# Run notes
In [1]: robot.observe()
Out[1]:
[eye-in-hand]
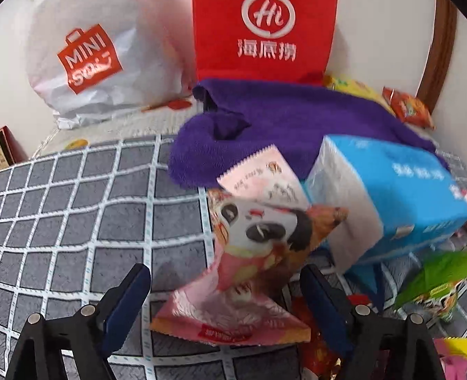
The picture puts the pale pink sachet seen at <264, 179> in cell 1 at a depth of 13.4 centimetres.
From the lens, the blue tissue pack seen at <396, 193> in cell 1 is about 10.1 centimetres away.
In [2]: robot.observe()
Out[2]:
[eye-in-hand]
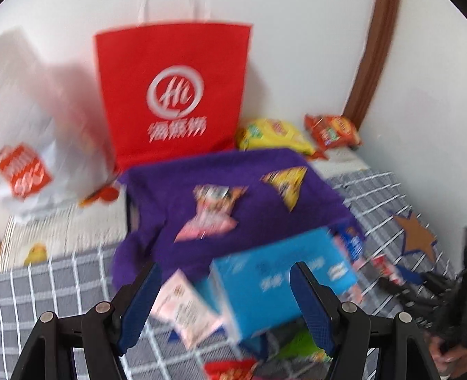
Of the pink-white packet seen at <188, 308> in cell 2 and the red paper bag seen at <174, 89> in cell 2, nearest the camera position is the pink-white packet.
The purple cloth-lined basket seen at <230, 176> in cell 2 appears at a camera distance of 39.0 centimetres.
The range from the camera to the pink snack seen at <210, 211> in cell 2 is 26.4 centimetres.
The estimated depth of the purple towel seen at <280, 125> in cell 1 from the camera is 26.2 centimetres.
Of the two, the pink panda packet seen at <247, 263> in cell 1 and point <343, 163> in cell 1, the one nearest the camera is the pink panda packet seen at <247, 263> in cell 1.
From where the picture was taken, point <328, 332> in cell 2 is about 5.9 centimetres away.
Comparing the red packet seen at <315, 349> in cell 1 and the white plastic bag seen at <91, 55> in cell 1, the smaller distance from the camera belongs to the red packet.
